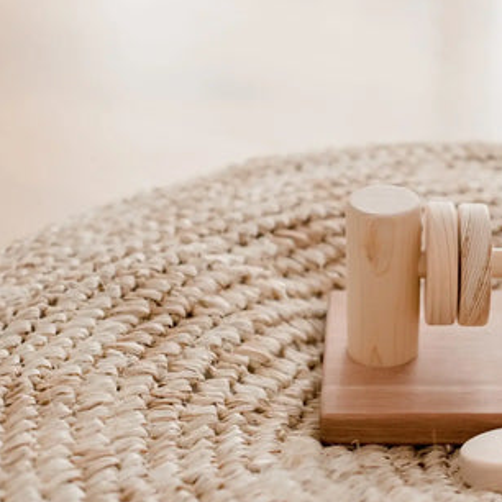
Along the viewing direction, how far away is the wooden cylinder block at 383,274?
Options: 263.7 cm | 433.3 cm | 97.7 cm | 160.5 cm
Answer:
97.7 cm
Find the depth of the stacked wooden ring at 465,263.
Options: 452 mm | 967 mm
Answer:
967 mm
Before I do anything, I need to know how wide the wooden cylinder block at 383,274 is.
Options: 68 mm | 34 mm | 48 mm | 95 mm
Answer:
34 mm
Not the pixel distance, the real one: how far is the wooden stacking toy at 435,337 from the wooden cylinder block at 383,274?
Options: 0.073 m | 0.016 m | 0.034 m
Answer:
0.073 m
